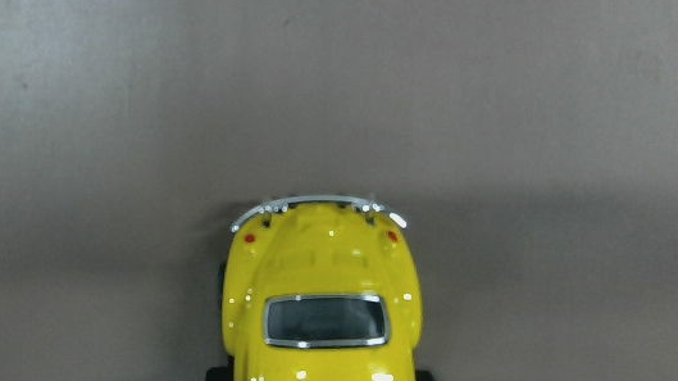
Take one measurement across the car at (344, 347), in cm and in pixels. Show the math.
True size ≈ 4.2 cm
Edge pixels: (225, 344), (413, 349)
Size in the image = √((413 - 225)² + (349 - 344)²) = 188 px
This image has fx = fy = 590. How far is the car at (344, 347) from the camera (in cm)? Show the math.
Depth = focal length · true size / size in the image = 590 · 4.2 / 188 = 13.2 cm
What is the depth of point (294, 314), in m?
0.126
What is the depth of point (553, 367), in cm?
15.5
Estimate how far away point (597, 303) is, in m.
0.152
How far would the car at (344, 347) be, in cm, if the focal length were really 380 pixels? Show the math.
Depth = focal length · true size / size in the image = 380 · 4.2 / 188 = 8.5 cm
